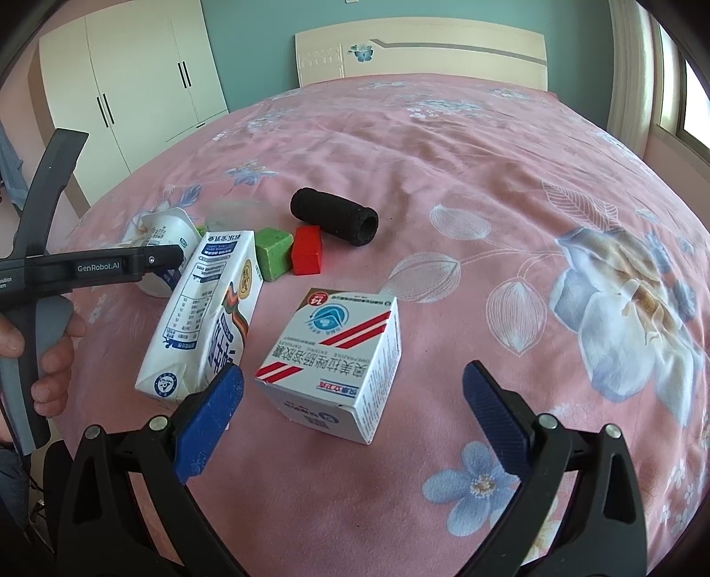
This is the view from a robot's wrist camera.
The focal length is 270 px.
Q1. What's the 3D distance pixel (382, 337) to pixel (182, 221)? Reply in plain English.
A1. About 19.7 centimeters.

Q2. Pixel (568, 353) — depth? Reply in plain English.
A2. The camera is 11.6 centimeters from pixel (568, 353).

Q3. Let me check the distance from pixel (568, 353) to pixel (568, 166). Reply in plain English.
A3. The distance is about 36.5 centimeters.

